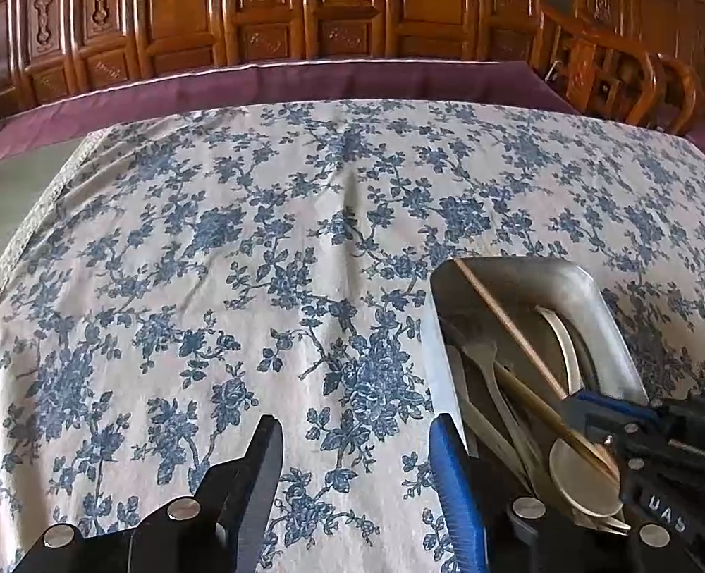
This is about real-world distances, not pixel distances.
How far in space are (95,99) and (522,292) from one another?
3.952ft

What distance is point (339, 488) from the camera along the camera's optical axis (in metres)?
0.228

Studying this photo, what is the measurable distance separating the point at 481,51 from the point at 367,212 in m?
1.013

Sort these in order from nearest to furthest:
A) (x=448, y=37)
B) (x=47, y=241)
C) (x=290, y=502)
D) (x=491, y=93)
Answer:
(x=290, y=502) → (x=47, y=241) → (x=491, y=93) → (x=448, y=37)

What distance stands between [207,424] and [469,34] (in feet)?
4.069

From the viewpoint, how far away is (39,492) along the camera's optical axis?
0.207 m

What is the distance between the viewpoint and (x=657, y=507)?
11.2 centimetres

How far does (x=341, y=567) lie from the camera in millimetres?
196

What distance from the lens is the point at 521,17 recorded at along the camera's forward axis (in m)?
1.044

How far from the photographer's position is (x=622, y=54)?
72.2cm

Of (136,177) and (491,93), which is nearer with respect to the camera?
(136,177)

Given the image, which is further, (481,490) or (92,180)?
(92,180)

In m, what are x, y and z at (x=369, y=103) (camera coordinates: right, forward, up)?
(0.023, 0.584, 0.264)

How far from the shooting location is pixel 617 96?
76.7cm

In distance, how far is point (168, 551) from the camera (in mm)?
64

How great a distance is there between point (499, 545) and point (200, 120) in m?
0.602

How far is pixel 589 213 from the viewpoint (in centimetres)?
42.1

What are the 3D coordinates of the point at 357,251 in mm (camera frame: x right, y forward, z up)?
(4, 365, 30)

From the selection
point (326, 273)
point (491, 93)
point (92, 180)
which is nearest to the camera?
point (326, 273)

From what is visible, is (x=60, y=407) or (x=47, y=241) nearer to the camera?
(x=60, y=407)

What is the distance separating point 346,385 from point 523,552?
0.698 feet

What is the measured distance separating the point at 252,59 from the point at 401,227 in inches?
38.59

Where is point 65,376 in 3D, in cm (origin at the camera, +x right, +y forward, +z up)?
(-21.9, 27.3, -6.4)
